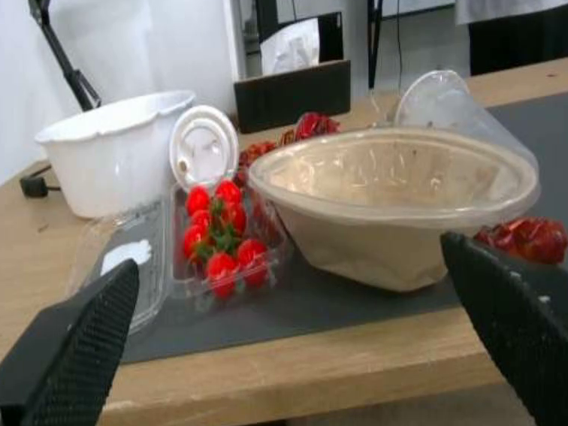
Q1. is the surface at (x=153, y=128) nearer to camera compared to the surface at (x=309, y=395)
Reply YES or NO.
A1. NO

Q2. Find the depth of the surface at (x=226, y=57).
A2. Around 73.2 cm.

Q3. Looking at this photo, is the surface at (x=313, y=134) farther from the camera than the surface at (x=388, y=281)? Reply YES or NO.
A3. YES

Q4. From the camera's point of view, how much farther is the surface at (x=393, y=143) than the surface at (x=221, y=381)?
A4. Roughly 10.5 cm.

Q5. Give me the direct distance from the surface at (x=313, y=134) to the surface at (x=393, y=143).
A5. I'd say 16.0 cm.

